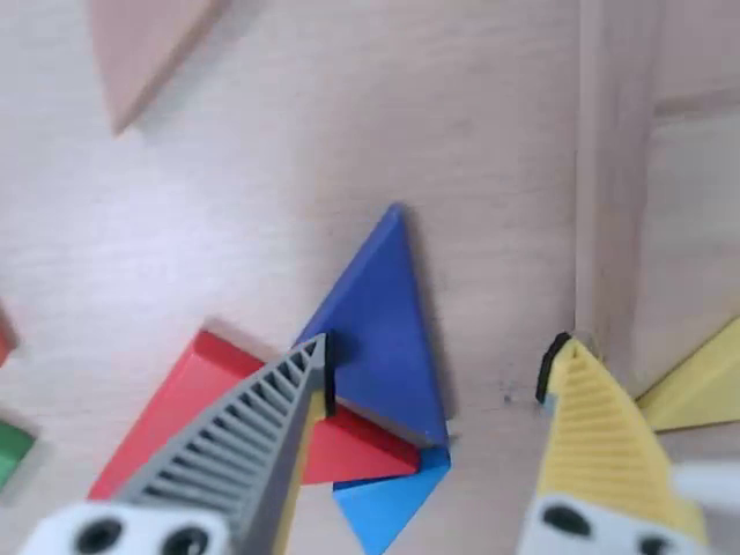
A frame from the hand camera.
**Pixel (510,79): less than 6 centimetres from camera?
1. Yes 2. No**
2.

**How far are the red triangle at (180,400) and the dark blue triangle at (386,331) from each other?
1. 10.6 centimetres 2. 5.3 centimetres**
2.

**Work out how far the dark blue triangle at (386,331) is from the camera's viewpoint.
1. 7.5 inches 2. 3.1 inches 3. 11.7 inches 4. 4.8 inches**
4.

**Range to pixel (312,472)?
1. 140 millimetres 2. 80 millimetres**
1.

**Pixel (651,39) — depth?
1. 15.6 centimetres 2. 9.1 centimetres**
2.

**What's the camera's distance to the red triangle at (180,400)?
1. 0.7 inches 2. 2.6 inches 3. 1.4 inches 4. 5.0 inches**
4.

